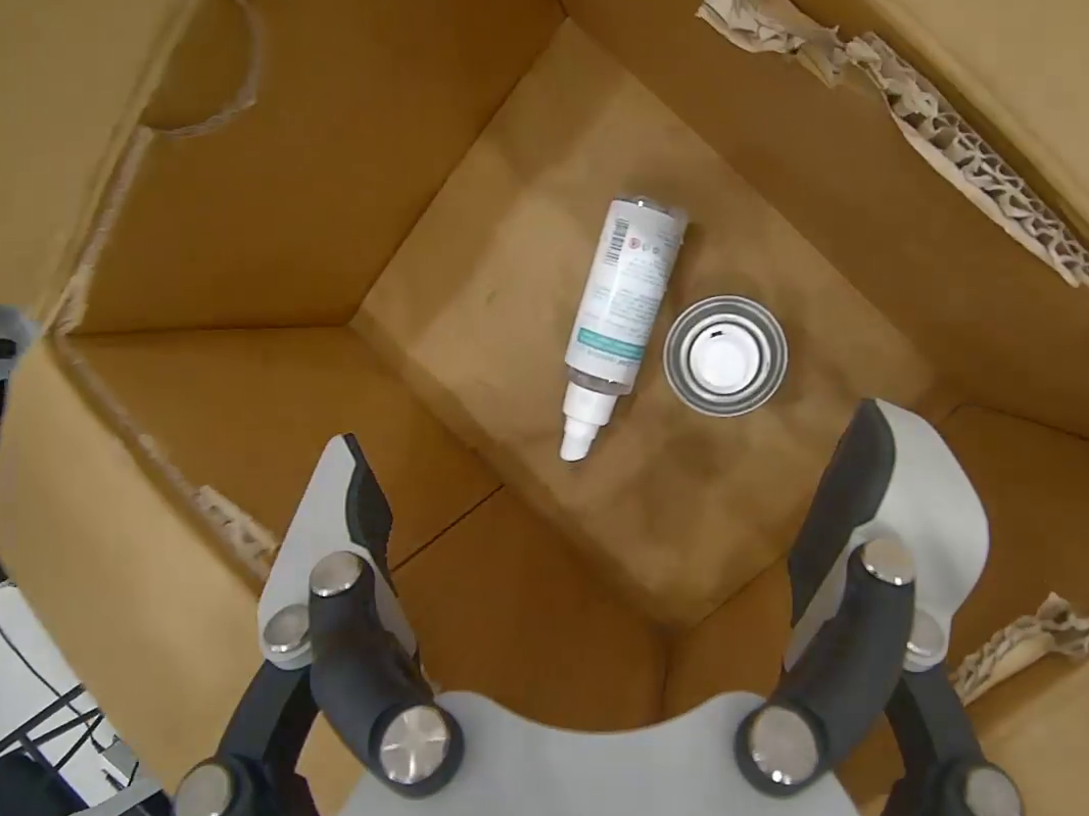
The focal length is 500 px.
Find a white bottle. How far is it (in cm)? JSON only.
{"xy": [640, 241], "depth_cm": 23.9}
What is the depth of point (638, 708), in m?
0.247
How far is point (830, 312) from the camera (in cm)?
26.1
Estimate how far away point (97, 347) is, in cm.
18.2
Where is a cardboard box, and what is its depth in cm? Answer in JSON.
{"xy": [385, 114], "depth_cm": 22.1}
